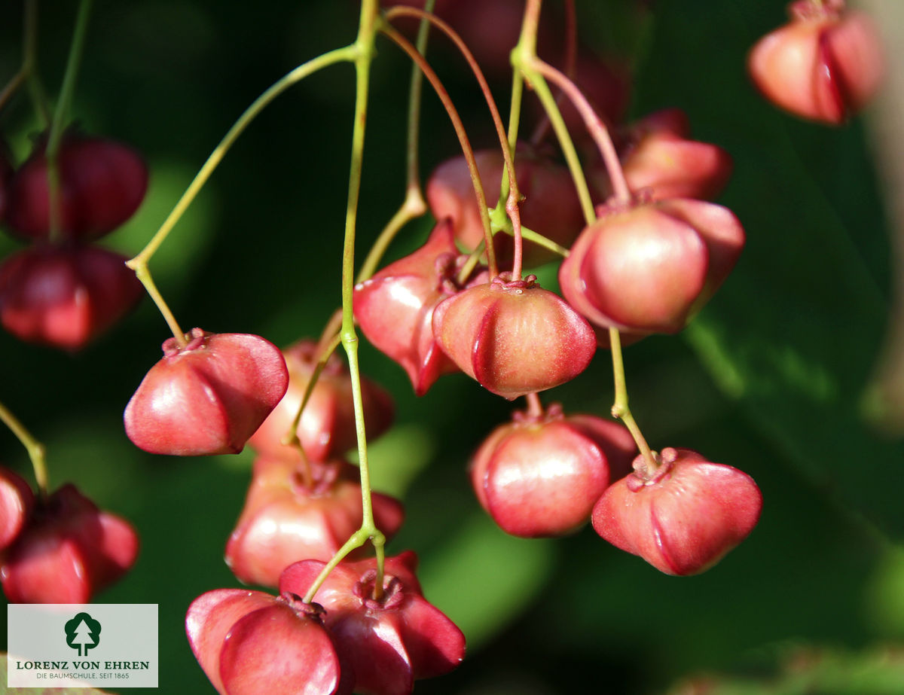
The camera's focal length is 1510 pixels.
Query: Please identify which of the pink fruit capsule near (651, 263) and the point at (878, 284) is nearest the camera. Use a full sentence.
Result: Comparing the pink fruit capsule near (651, 263) with the point at (878, 284), the nearer to the camera is the pink fruit capsule near (651, 263).
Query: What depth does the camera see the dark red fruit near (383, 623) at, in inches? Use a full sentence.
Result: Along the camera's viewing axis, the dark red fruit near (383, 623) is 4 inches out.
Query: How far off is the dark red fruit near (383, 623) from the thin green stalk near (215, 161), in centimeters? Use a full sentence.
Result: As the crow flies, the thin green stalk near (215, 161) to the dark red fruit near (383, 623) is 3 centimeters.
